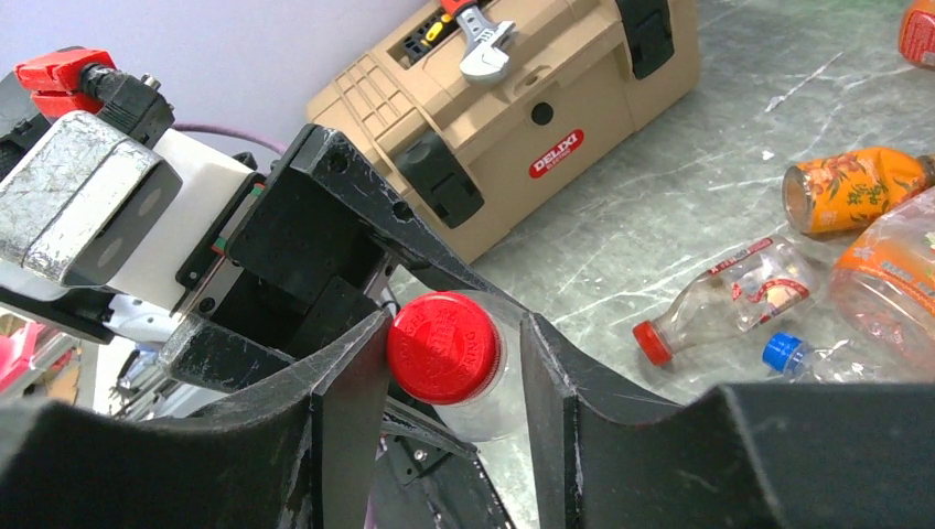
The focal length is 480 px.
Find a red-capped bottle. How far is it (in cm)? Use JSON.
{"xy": [452, 346], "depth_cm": 13.1}
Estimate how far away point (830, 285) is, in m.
0.373
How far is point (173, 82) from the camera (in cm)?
53.8
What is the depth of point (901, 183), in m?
0.386
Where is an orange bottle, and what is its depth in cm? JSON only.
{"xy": [846, 187], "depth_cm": 39.0}
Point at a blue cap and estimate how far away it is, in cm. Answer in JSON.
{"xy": [784, 344], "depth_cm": 37.0}
